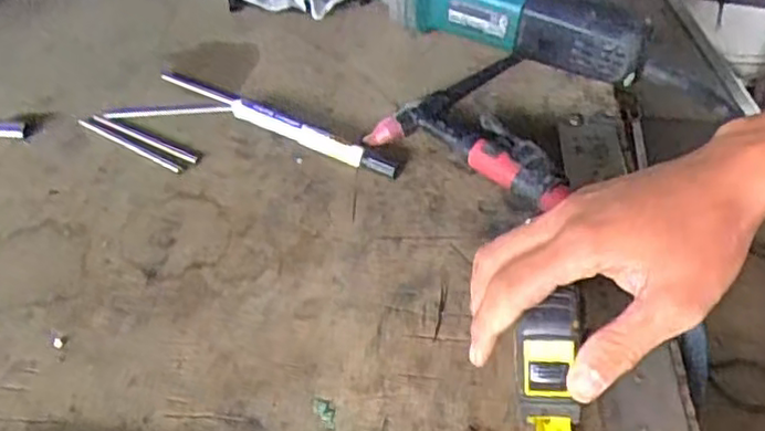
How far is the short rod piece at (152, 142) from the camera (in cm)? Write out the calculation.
Edge pixels: (94, 115), (198, 160)
True size across the line of sight ≈ 8.4 cm
Size in the image = sqrt((198 - 94)^2 + (160 - 115)^2) = 113 px
Focal length ≈ 740 px
Depth = focal length * true size / size in the image = 740 * 8.4 / 113 = 55.0 cm
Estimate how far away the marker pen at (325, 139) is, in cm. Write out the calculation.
Edge pixels: (231, 104), (398, 172)
True size across the line of sight ≈ 13.2 cm
Size in the image = sqrt((398 - 231)^2 + (172 - 104)^2) = 180 px
Depth = focal length * true size / size in the image = 740 * 13.2 / 180 = 54.3 cm
